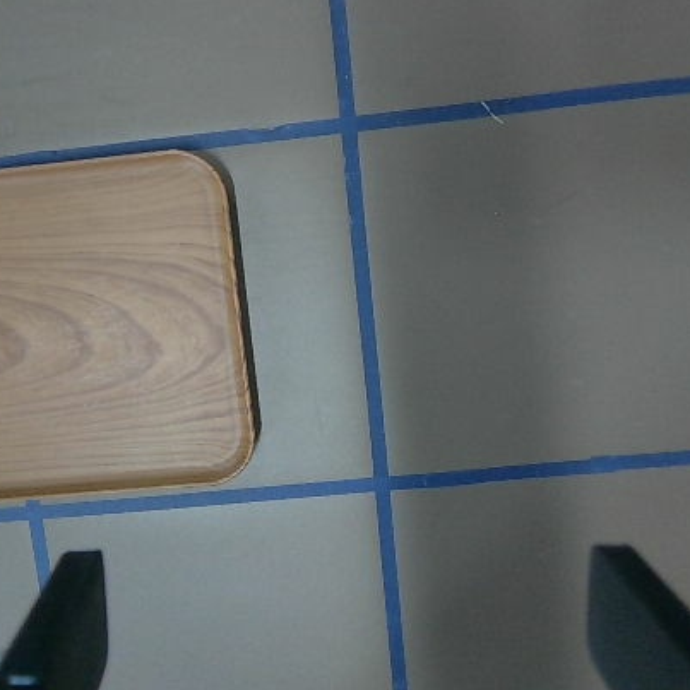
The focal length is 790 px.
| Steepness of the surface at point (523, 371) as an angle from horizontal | 0° |
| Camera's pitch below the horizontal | 77° |
